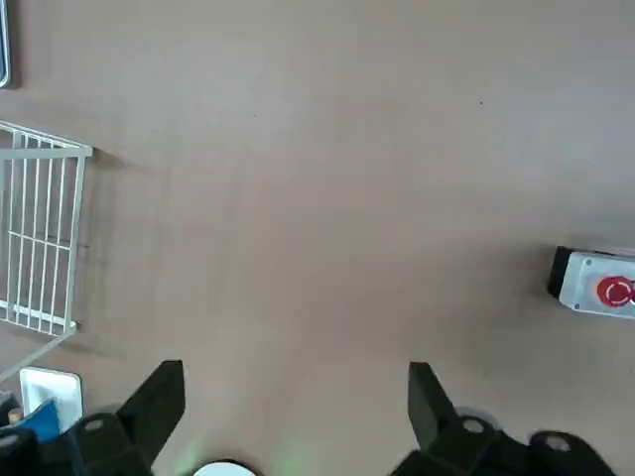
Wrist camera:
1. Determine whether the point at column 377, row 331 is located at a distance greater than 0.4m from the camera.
Yes.
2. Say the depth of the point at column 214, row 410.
Approx. 65.5cm.
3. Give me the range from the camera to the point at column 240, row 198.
Approx. 56.1cm.
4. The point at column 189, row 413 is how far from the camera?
Approx. 66.2cm.
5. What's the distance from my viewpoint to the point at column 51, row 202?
Approx. 58.4cm.
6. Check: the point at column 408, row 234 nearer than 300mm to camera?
No.
